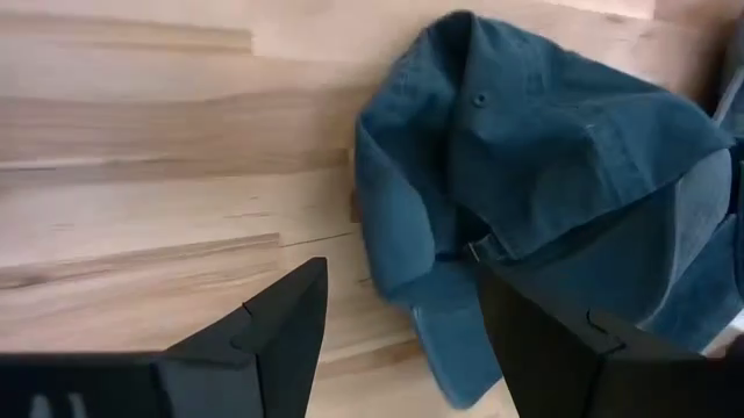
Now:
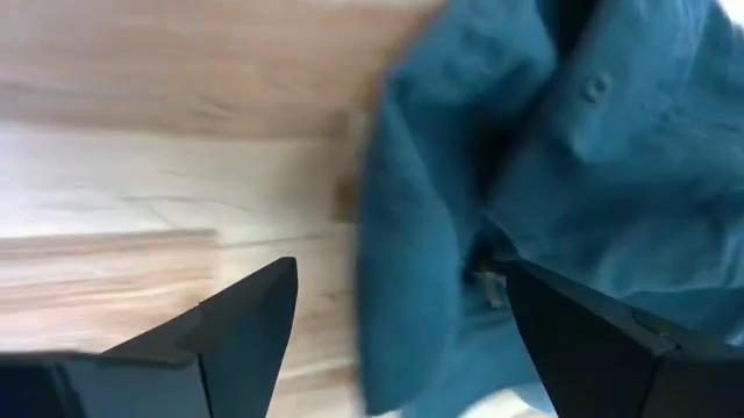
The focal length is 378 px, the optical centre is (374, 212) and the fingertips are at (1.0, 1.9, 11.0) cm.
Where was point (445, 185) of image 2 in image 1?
[418, 182]
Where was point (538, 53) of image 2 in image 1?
[440, 89]
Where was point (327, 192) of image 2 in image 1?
[345, 202]
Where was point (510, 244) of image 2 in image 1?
[476, 216]
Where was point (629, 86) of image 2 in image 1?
[502, 95]
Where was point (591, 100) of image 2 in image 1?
[480, 107]
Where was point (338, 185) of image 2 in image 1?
[350, 196]
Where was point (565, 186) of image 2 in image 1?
[487, 163]
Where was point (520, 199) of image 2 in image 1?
[464, 180]
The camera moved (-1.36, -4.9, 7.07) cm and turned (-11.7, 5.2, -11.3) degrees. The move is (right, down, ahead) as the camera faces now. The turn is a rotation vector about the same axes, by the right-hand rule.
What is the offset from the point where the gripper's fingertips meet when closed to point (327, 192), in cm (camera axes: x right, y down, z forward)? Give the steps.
In image 1: (345, 202)
Lens distortion: small
With the camera's turn undone = (345, 202) rotated by (11.7, -5.2, 11.3) degrees = (319, 114)
Parallax in y = 114 − 192 = -78 px
Pixels from centre = 114 − 212 = -98 px
Depth = (focal length × move down − pixels from centre × move ahead) / parallax = (378 × (-4.9) − (-98) × 7.07) / (-78) = (-1852.2 − (-692.86)) / (-78) = -1159.34 / (-78) = 14.9 cm
Right of the camera = (x − centre x) × depth / focal length = (327 − 374) × 14.9 / 378 = -1.9 cm
Down from the camera = (y − centre y) × depth / focal length = (192 − 212) × 14.9 / 378 = -0.8 cm
Offset = (right, down, depth) − fingertips = (-1.9, -0.8, 14.9) − (1.0, 1.9, 11.0) = (-2.9, -2.7, 3.9) cm
Between the fingers? no
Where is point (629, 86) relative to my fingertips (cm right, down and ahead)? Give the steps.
In image 1: (502, 95)
Lens distortion: small
With the camera's turn undone = (502, 95) rotated by (11.7, -5.2, 11.3) degrees = (503, 36)
Parallax in x = 503 − 629 = -126 px
Pixels from centre = 503 − 374 = 129 px
Depth = (focal length × move right − pixels from centre × move ahead) / parallax = (378 × (-1.36) − 129 × 7.07) / (-126) = (-514.08 − 912.03) / (-126) = -1426.11 / (-126) = 11.3 cm
Right of the camera = (x − centre x) × depth / focal length = (629 − 374) × 11.3 / 378 = 7.6 cm
Down from the camera = (y − centre y) × depth / focal length = (86 − 212) × 11.3 / 378 = -3.8 cm
Offset = (right, down, depth) − fingertips = (7.6, -3.8, 11.3) − (1.0, 1.9, 11.0) = (6.6, -5.7, 0.3) cm
Between the fingers? no
